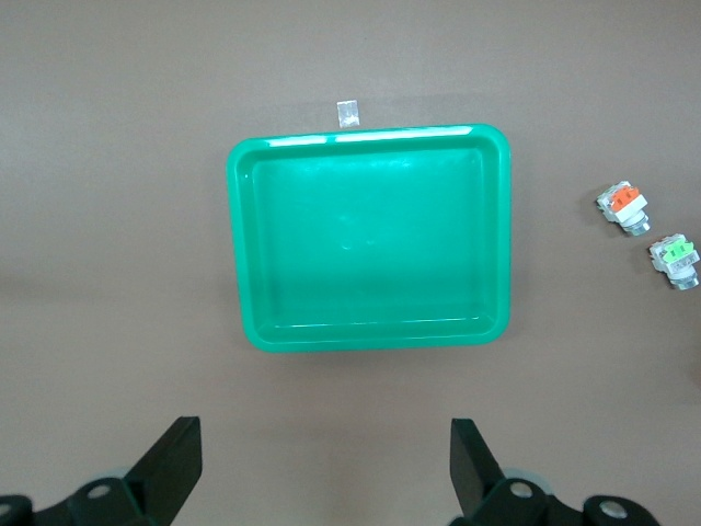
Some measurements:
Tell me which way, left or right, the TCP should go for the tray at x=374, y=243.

Right

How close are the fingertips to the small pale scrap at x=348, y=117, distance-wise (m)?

0.422 metres

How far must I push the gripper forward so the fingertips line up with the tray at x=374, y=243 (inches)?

15.0 inches

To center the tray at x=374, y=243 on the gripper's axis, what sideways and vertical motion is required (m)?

Right: 0.035 metres / up: 0.059 metres

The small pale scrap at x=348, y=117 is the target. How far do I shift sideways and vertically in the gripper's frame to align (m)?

Right: 0.004 metres / up: 0.211 metres

